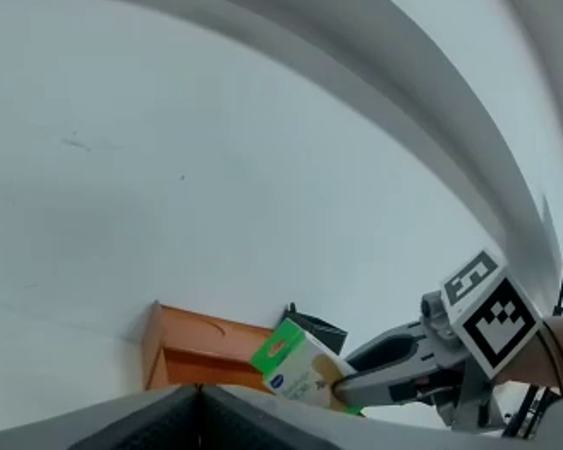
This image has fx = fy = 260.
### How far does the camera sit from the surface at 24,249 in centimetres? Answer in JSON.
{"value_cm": 27.6}

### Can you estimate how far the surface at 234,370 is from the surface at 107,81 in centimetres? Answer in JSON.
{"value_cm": 50.8}

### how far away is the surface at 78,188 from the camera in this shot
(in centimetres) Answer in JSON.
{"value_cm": 32.6}

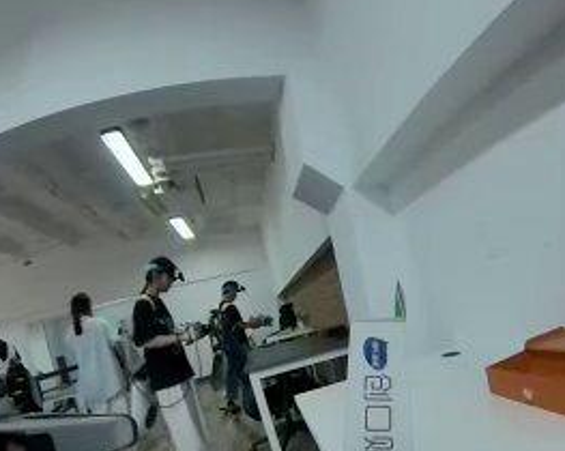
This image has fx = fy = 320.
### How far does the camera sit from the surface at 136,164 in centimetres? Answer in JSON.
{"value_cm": 400.2}

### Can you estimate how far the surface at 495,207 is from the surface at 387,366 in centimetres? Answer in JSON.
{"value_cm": 93.5}

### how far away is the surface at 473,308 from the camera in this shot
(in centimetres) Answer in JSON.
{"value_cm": 94.4}

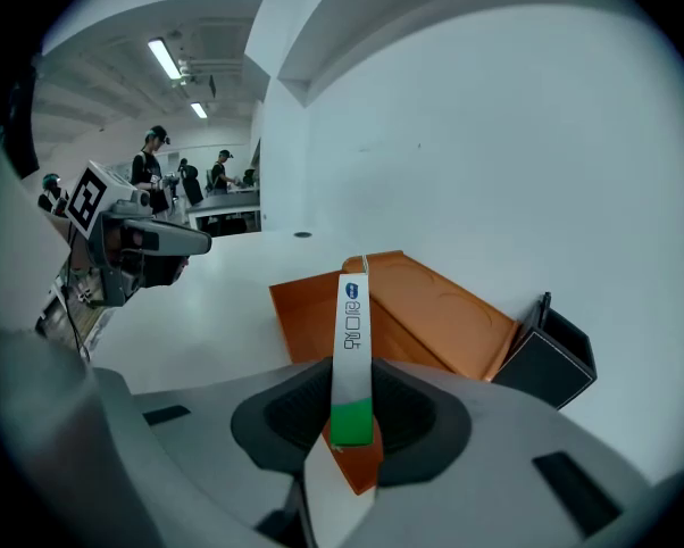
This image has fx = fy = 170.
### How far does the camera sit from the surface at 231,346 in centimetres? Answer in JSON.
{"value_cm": 21.7}

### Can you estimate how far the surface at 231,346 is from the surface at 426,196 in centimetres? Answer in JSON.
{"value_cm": 40.5}

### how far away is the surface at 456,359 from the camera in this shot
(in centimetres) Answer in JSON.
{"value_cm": 14.1}

